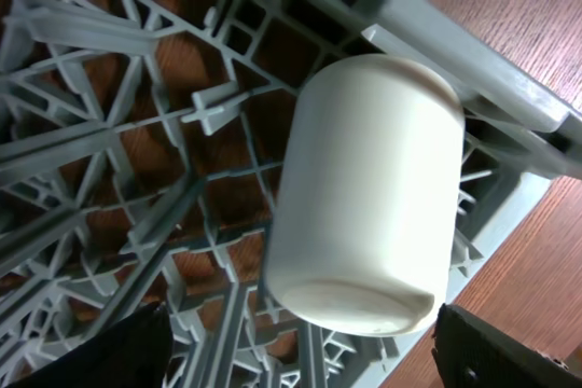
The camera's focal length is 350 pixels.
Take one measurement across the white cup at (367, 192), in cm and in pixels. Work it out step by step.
True size ≈ 9.6 cm
Opposite edges: (348, 332), (387, 56)
Apparent size = √((387 − 348)² + (332 − 56)²) = 279 px
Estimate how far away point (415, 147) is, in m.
0.11
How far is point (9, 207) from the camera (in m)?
0.20
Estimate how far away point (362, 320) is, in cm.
11.4
